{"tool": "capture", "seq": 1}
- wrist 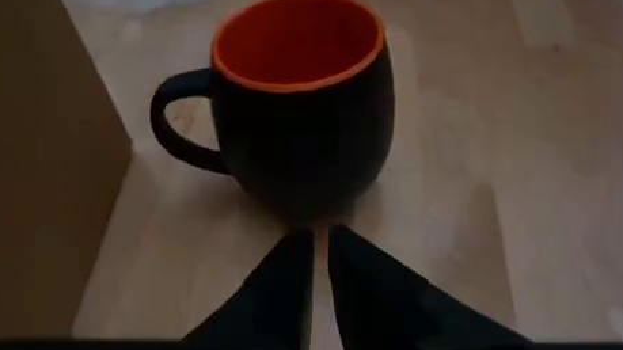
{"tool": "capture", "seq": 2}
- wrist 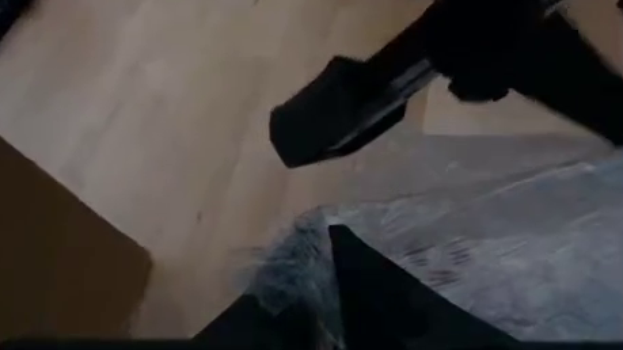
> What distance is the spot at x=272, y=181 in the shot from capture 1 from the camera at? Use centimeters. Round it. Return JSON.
{"estimate_cm": 22}
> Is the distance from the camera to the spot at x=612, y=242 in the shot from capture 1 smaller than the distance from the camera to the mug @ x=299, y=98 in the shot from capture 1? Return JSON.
{"estimate": false}
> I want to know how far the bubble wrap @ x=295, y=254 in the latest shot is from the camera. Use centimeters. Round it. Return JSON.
{"estimate_cm": 9}
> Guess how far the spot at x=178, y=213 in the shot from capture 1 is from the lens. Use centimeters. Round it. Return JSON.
{"estimate_cm": 28}
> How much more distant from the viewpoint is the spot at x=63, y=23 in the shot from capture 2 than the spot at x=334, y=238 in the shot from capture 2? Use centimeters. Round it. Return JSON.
{"estimate_cm": 38}
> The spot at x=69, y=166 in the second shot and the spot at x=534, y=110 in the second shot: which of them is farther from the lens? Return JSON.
{"estimate": "spot at x=69, y=166 in the second shot"}
